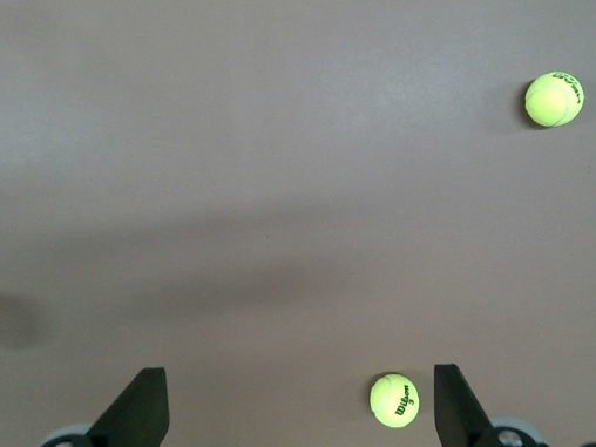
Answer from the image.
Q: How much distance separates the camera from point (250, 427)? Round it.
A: Approximately 70 centimeters.
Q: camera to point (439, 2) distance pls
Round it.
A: Approximately 56 centimeters.
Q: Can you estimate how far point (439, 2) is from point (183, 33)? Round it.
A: Approximately 34 centimeters.
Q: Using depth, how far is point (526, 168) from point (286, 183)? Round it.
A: Approximately 32 centimeters.
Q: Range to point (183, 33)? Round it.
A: Approximately 60 centimeters.
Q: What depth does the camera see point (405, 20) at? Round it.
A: Approximately 57 centimeters.
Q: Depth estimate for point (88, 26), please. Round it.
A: Approximately 61 centimeters.
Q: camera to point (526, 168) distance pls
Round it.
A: Approximately 59 centimeters.
